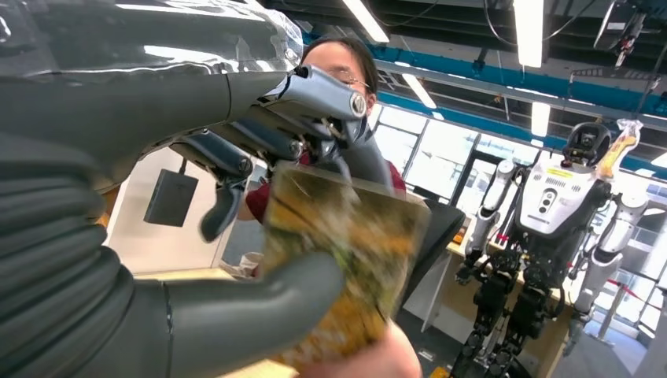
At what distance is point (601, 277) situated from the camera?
4.510 feet

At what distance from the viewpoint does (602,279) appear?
4.512ft

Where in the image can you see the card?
[353, 251]

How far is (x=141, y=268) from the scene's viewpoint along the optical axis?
19.49 inches
